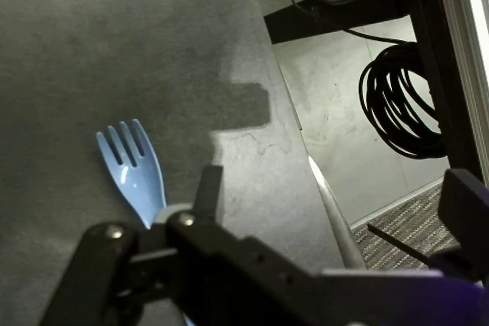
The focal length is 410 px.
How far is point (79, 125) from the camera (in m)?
0.229
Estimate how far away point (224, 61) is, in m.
0.249
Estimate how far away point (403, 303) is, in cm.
8.7
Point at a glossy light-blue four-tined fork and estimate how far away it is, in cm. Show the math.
Location: (140, 180)
Edges: (115, 182), (158, 163)
Apparent size = √((158 − 115)² + (182 − 163)²) = 47 px
Physical size ≈ 2.6 cm
Depth = focal length × physical size / apparent size = 410 × 2.6 / 47 = 22.7 cm
